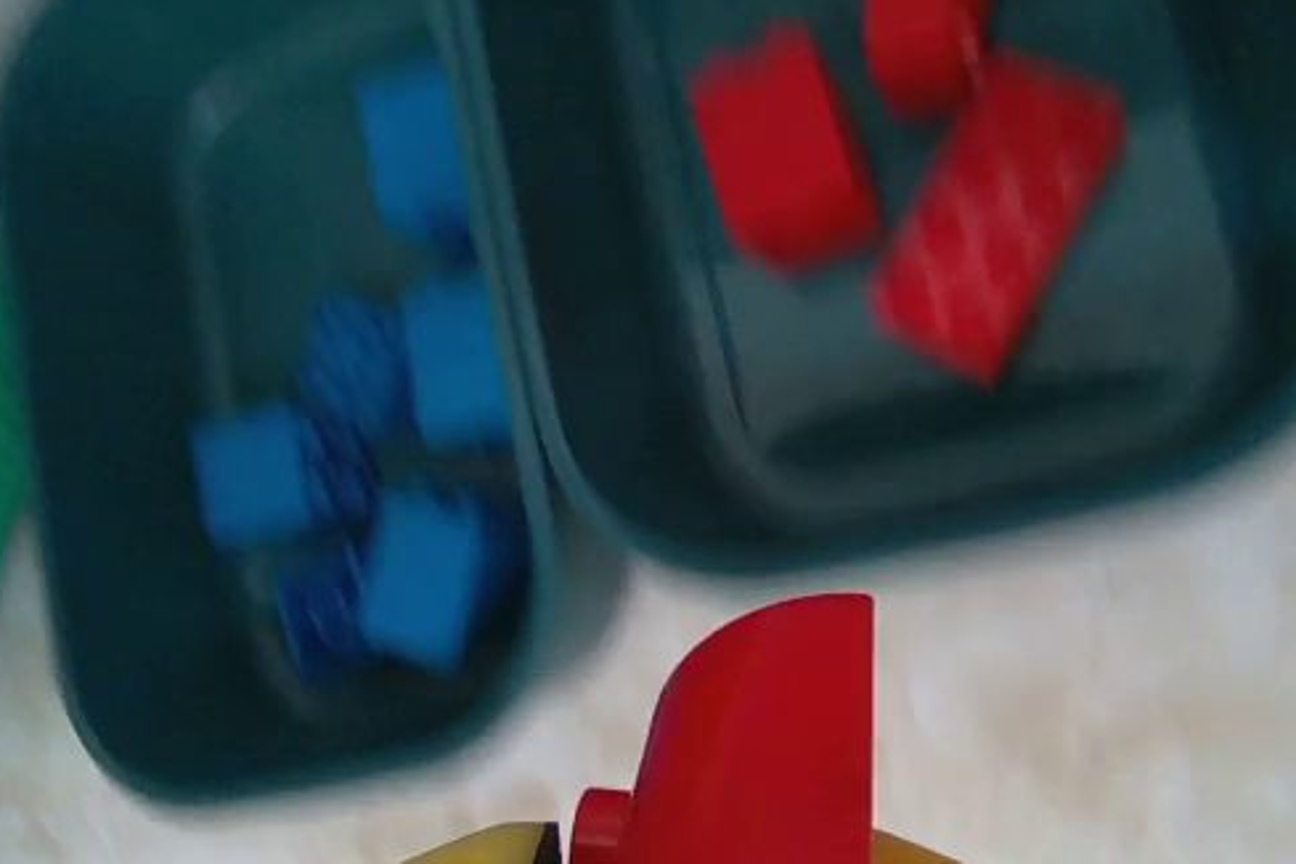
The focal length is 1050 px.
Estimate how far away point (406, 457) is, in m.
0.32
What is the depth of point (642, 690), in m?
0.29
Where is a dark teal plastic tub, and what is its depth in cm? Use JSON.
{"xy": [730, 414], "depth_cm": 27.7}
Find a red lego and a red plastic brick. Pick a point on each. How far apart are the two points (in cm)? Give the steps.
Red lego: pixel (796, 192), depth ≈ 24.1 cm
Red plastic brick: pixel (973, 258), depth ≈ 23.5 cm
Gap across the image ≈ 4.3 cm
Depth gap = 24.1 − 23.5 = 0.6 cm
Total distance = √(gap across the image² + depth gap²) = √(4.3² + 0.6²) = 4.3 cm
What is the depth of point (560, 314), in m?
0.24
